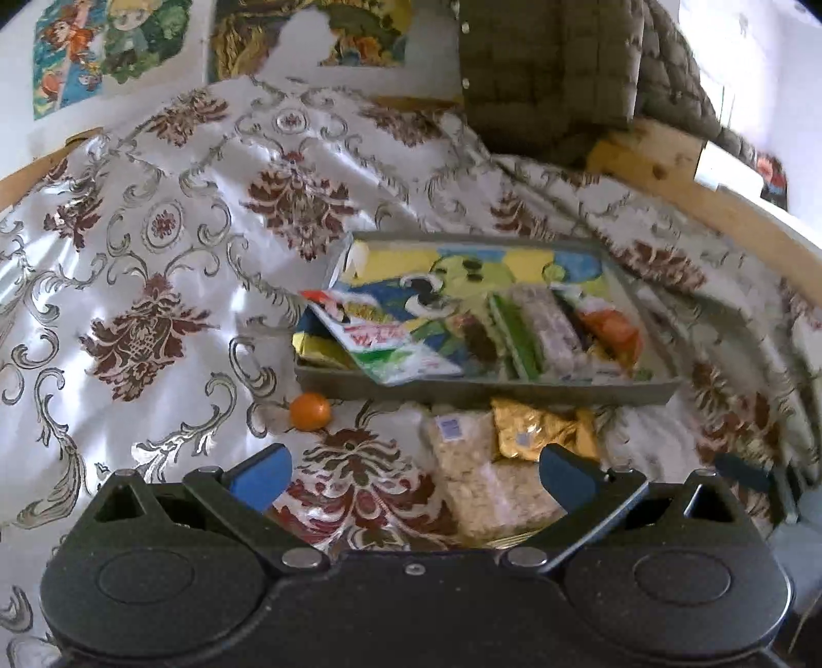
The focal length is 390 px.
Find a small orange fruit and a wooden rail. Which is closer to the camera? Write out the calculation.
Small orange fruit: pixel (310, 411), depth ≈ 29.1 cm
Wooden rail: pixel (684, 175), depth ≈ 45.9 cm
Comparison: 29.1 < 45.9
Answer: small orange fruit
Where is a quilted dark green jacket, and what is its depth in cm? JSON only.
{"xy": [555, 72], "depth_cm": 56.9}
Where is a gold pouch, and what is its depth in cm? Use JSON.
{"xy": [540, 429], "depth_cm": 27.8}
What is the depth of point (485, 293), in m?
0.442
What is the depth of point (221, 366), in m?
0.306
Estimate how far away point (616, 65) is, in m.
0.461
